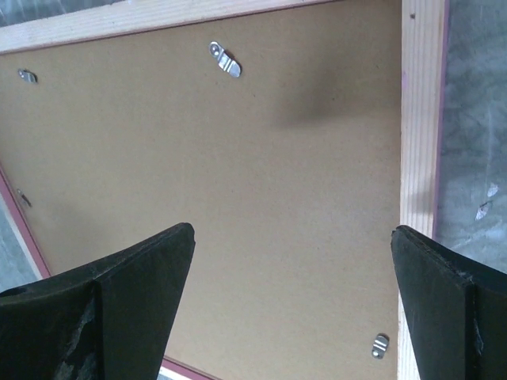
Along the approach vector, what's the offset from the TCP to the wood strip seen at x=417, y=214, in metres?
0.018 metres
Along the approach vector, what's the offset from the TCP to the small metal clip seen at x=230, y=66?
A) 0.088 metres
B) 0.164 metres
A
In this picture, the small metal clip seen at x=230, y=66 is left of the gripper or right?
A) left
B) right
A
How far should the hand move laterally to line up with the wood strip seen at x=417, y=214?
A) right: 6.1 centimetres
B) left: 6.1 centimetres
A
